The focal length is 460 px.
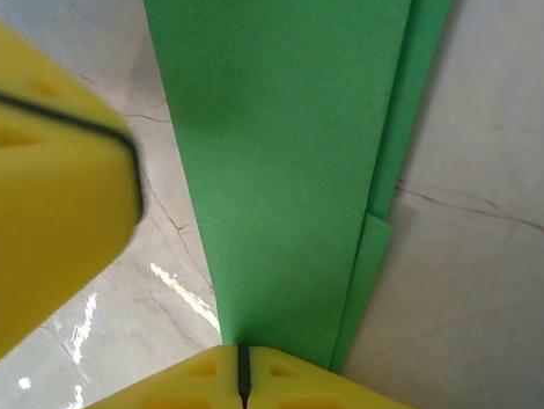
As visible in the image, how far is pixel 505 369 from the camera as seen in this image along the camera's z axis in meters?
0.067

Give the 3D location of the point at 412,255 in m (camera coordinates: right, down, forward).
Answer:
(0.021, 0.008, 0.071)

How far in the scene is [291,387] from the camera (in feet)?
0.239

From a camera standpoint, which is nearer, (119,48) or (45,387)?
(119,48)

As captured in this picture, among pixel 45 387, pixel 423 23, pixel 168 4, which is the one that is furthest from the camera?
pixel 45 387

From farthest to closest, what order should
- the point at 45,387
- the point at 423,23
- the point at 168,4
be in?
1. the point at 45,387
2. the point at 168,4
3. the point at 423,23

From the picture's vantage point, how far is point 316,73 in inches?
2.76

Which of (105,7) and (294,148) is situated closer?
(294,148)

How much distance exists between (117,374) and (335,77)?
0.344 ft

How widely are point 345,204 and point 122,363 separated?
0.285 feet

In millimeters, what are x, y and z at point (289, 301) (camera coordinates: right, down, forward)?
(3, 18, 84)

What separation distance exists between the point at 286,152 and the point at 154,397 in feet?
0.145

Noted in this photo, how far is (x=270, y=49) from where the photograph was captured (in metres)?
0.073

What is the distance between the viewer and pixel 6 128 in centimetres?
4.8

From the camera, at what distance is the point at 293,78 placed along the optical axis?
72 mm

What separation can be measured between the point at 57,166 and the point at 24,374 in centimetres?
15.7

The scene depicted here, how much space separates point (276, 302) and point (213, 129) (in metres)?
0.034

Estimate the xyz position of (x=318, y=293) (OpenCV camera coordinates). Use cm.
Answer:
(0.8, 1.6, 8.0)

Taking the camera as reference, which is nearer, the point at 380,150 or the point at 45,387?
the point at 380,150

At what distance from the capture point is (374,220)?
72 millimetres

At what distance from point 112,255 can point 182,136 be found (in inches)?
1.39

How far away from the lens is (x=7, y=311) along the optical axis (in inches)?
1.93

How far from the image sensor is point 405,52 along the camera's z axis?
63 millimetres
